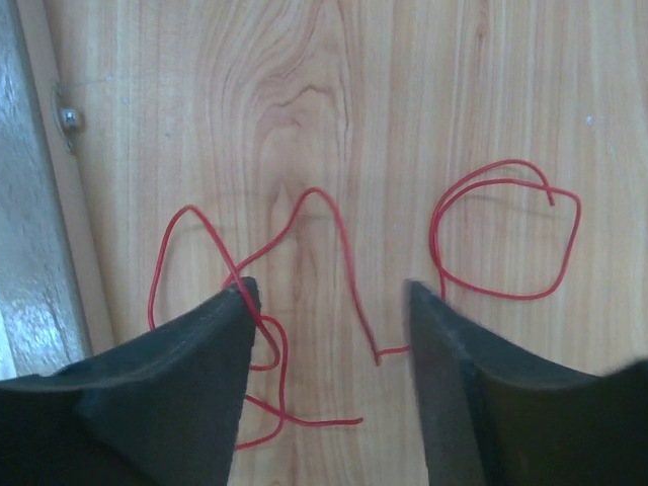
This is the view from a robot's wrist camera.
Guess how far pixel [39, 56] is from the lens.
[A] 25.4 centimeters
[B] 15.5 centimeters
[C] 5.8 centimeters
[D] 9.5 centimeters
[B] 15.5 centimeters
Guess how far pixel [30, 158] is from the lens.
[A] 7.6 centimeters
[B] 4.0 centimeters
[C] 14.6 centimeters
[C] 14.6 centimeters
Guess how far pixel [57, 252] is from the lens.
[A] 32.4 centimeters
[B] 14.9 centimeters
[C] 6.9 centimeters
[B] 14.9 centimeters
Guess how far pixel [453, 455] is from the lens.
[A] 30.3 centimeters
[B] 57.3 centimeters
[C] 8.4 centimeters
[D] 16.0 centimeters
[C] 8.4 centimeters
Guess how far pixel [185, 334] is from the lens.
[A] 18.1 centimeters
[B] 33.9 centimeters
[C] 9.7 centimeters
[C] 9.7 centimeters
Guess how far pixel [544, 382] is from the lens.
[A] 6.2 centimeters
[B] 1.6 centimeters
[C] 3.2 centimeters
[A] 6.2 centimeters
